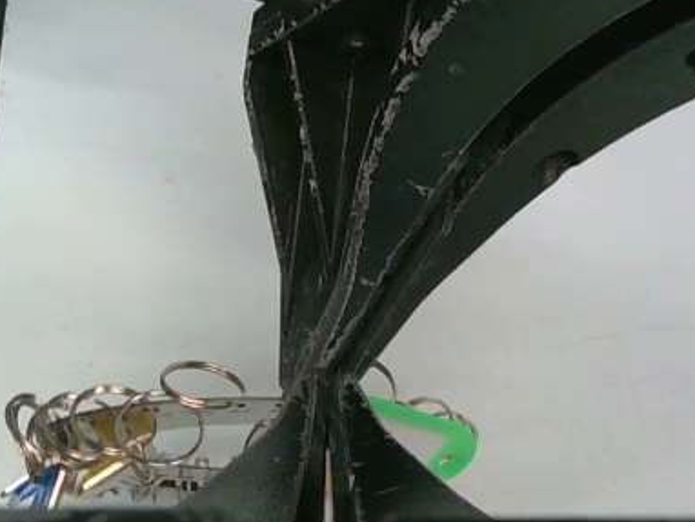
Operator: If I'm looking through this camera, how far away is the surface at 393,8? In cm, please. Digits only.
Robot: 12.6
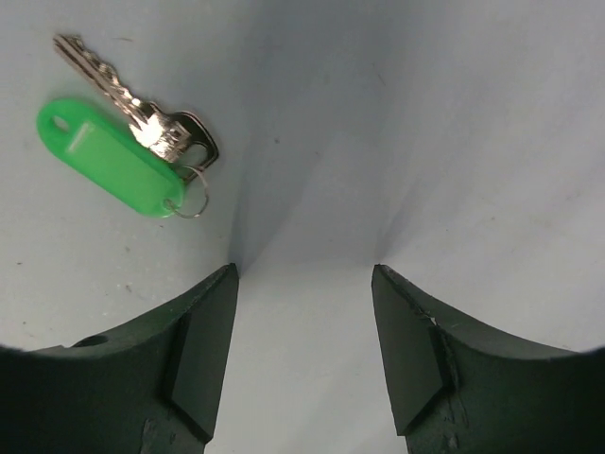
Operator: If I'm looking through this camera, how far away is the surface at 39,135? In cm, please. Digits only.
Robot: 11.5
